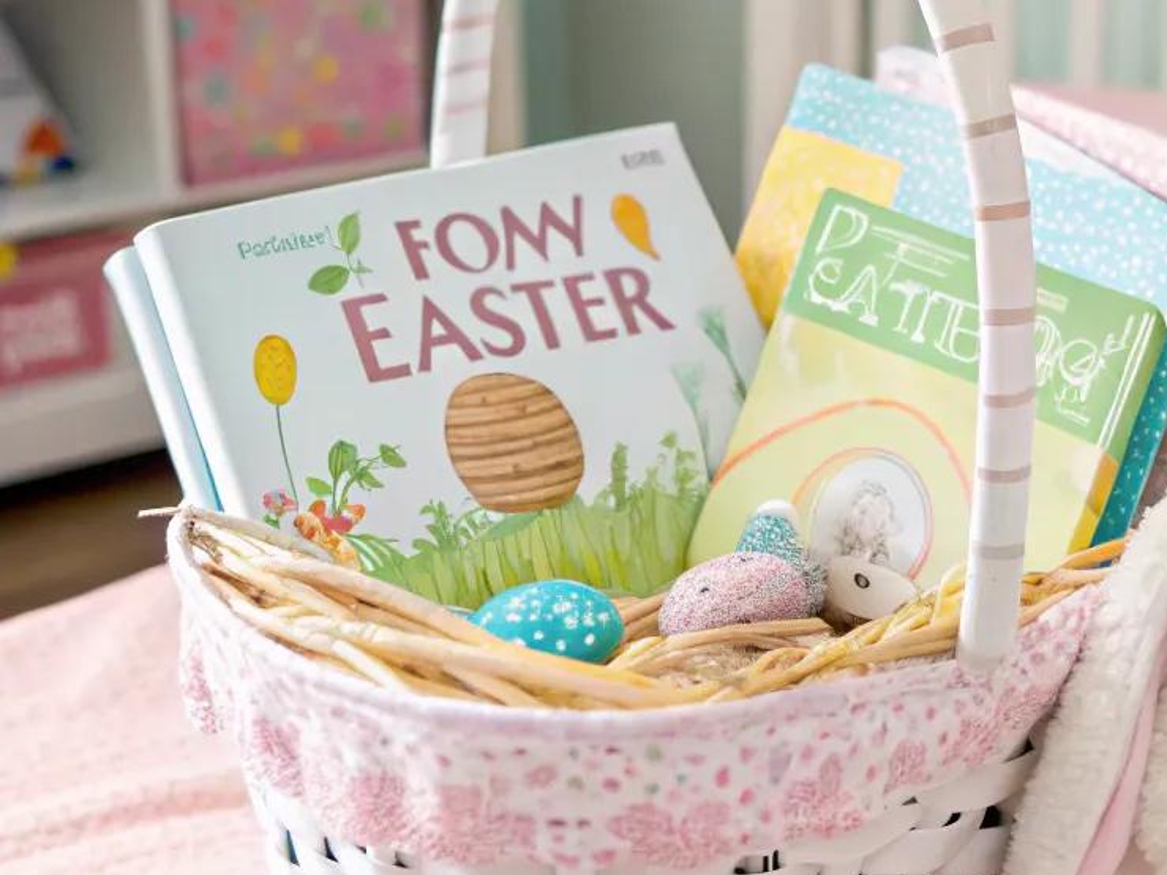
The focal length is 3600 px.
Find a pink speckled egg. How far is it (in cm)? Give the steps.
Position in the image: (735, 594)
Opposite edges: (662, 607), (806, 585)
Size in the image = √((806 − 662)² + (607 − 585)²) = 146 px
Actual size ≈ 5.5 cm
Distance = focal length × actual size / size in the image = 3600 × 5.5 / 146 = 135.6 cm
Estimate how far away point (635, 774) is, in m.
1.18
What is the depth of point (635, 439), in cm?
151.0
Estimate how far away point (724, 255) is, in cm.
157.3
